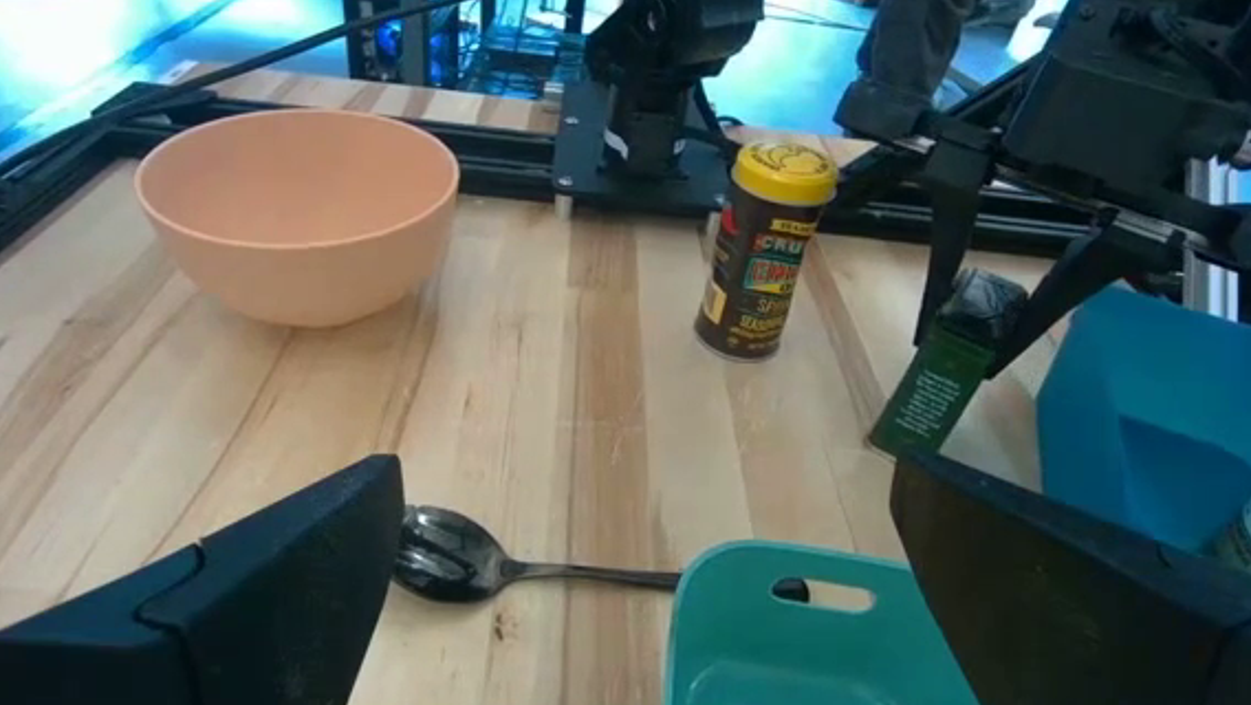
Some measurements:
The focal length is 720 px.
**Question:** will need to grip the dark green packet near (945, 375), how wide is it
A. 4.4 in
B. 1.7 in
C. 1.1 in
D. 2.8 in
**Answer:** C. 1.1 in

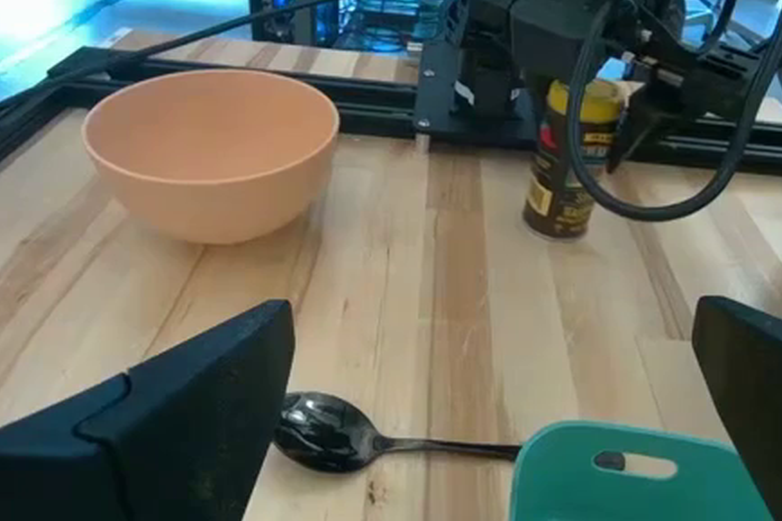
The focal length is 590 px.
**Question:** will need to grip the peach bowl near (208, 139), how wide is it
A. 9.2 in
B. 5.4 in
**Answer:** B. 5.4 in

